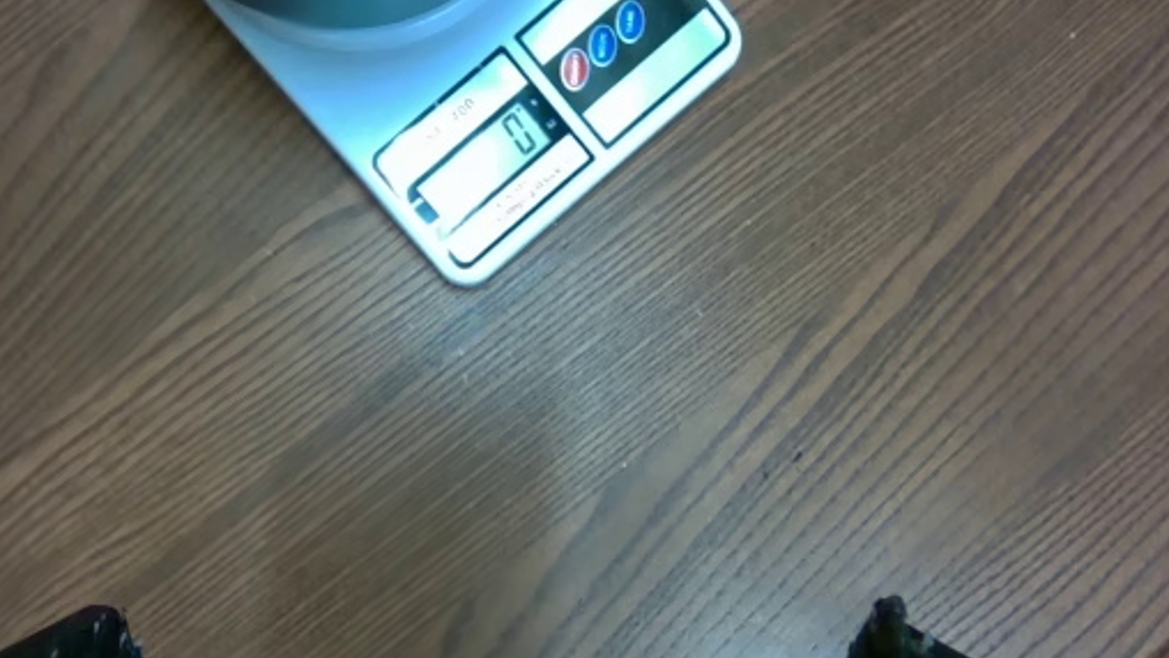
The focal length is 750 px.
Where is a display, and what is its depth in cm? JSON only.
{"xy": [505, 146], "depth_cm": 28.7}
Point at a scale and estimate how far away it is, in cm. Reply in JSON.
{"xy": [484, 104], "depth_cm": 28.5}
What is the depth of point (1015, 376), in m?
0.31
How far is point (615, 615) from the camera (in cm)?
30.2
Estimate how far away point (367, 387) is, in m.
0.30
